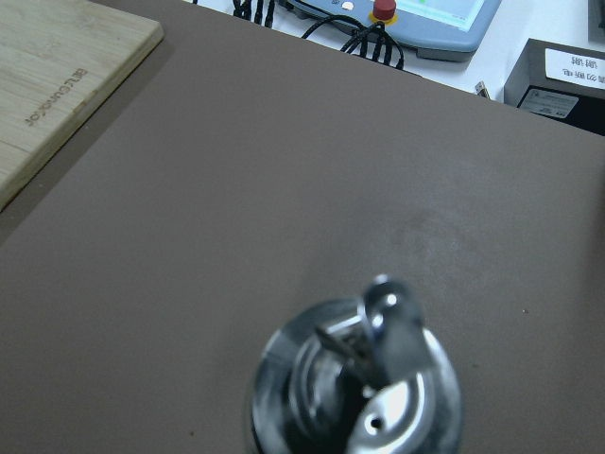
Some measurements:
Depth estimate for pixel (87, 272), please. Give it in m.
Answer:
Somewhere near 0.296m.
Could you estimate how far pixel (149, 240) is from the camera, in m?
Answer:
Approximately 0.310m.
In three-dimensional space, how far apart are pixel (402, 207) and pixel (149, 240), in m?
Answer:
Best guess: 0.186m.
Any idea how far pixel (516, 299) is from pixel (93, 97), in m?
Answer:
Roughly 0.360m.
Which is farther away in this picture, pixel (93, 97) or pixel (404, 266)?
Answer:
That's pixel (93, 97).
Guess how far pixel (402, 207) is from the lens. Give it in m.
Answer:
Its depth is about 0.329m.
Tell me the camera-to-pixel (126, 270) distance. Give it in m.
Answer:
It's roughly 0.298m from the lens.
